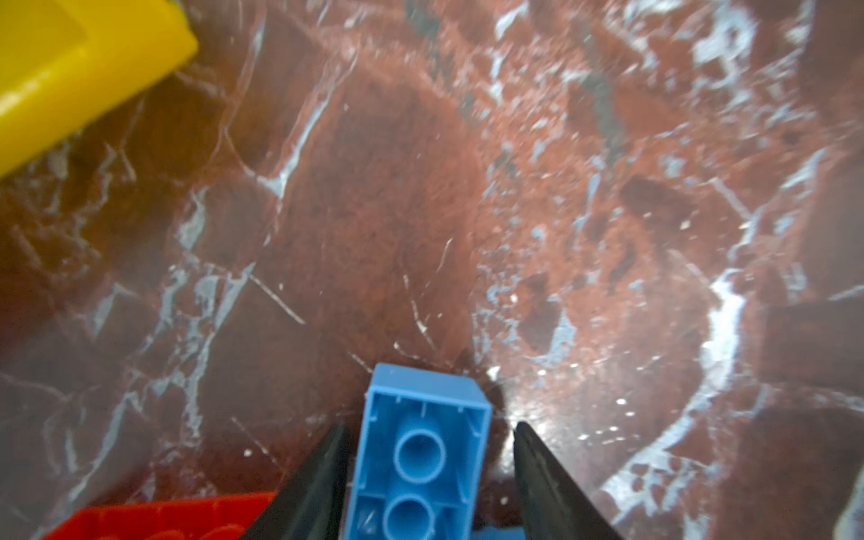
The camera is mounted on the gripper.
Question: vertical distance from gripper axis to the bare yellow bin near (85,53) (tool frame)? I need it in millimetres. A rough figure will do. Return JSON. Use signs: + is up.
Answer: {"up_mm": 97}

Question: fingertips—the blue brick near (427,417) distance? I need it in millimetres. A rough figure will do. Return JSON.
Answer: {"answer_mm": 20}

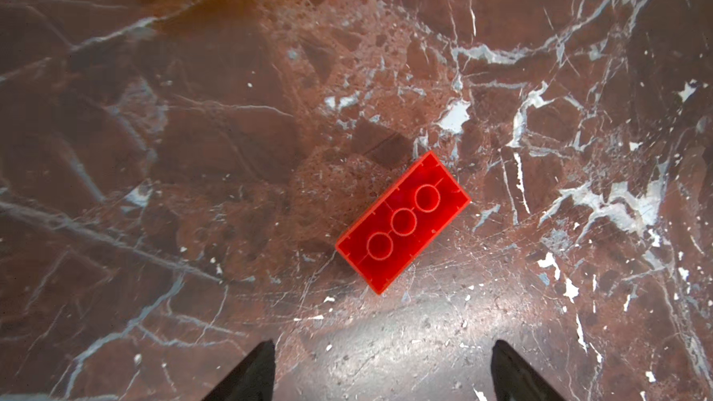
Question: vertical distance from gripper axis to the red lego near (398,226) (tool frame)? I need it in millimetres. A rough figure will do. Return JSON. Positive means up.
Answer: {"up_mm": 18}

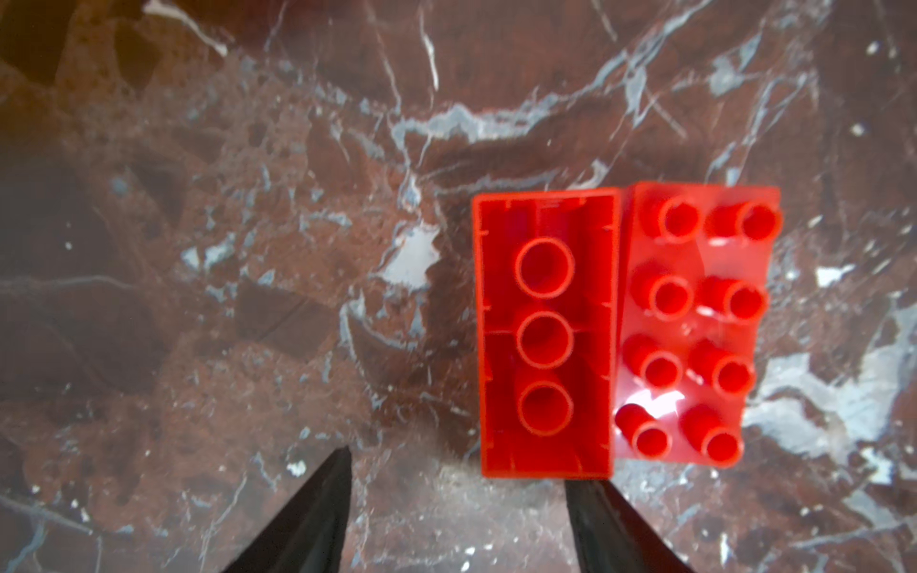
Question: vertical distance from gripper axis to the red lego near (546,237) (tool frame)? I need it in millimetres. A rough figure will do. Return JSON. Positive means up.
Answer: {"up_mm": 65}

